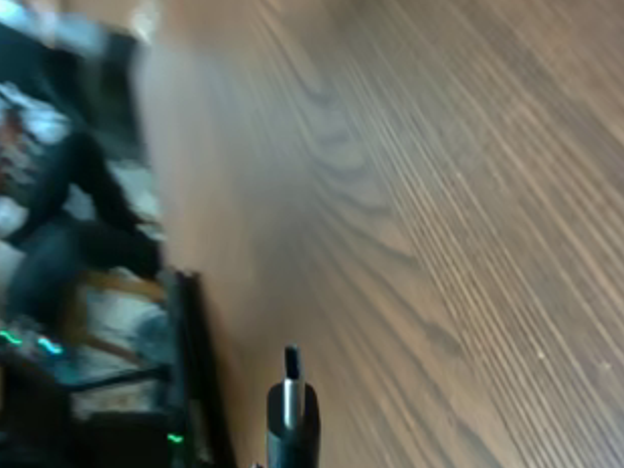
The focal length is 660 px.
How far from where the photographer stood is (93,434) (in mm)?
371

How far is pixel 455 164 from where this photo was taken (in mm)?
254

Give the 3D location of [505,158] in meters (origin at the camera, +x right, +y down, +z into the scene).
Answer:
(0.068, -0.026, 0.231)

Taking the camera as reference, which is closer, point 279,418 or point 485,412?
point 279,418

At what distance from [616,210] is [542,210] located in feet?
0.09

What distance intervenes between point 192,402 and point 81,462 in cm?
8.2

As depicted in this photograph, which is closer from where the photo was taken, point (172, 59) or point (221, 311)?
point (221, 311)

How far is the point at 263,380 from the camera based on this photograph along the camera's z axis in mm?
370

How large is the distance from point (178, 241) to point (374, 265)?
27.8cm

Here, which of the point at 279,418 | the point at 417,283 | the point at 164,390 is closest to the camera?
the point at 279,418

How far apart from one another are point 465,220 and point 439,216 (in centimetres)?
1.5

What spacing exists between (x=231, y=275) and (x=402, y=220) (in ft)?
0.59

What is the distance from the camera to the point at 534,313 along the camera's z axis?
210 millimetres

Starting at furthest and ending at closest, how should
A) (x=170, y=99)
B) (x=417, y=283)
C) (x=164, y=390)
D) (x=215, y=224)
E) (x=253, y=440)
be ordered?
(x=170, y=99) > (x=215, y=224) > (x=164, y=390) > (x=253, y=440) > (x=417, y=283)

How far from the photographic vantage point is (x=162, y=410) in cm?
40.4

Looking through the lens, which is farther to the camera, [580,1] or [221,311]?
[221,311]

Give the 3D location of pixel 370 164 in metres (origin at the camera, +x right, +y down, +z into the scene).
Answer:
(0.027, -0.032, 0.305)

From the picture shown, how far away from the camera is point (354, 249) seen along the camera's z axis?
0.31 m

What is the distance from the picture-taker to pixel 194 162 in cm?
52.3

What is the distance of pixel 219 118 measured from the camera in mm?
489

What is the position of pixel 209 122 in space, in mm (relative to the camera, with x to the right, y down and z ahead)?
(-79, -85, 506)

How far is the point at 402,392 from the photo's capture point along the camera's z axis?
261 mm
